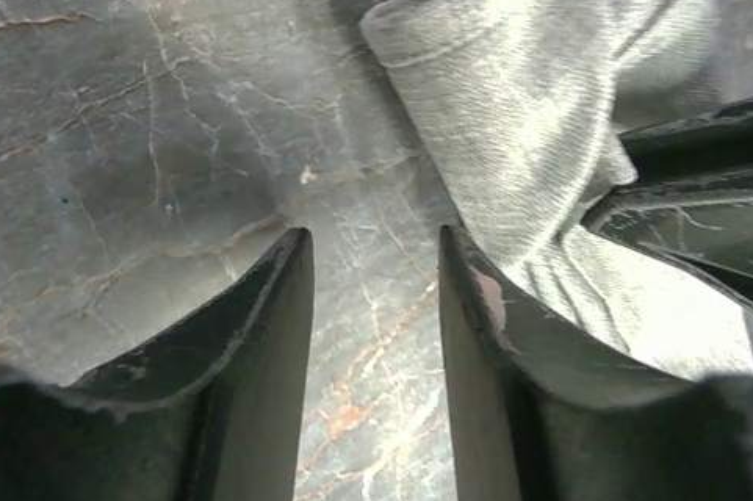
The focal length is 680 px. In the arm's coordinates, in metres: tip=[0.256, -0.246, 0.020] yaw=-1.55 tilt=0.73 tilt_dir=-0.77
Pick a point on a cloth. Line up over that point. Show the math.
Cloth: at (544, 50)
Where the gripper would land: (339, 217)
Error right in the image ≈ 0.031 m
Error up in the image ≈ 0.042 m
Image right, in the arm's axes = (cos(yaw), sin(yaw)) = (cos(-1.55), sin(-1.55)) = (0.021, -1.000)
Image up, in the arm's axes = (-sin(yaw), cos(yaw)) = (1.000, 0.021)
Move = error right × image right + error up × image up = 0.031 × (0.021, -1.000) + 0.042 × (1.000, 0.021) = (0.043, -0.030) m
New position = tip + move = (0.256, -0.246) + (0.043, -0.030) = (0.299, -0.276) m
Distance to move = √(0.043² + (-0.030)²) = 0.052 m
Lined up to begin with (within 0.02 m)? 0.052 ≥ 0.02, so no
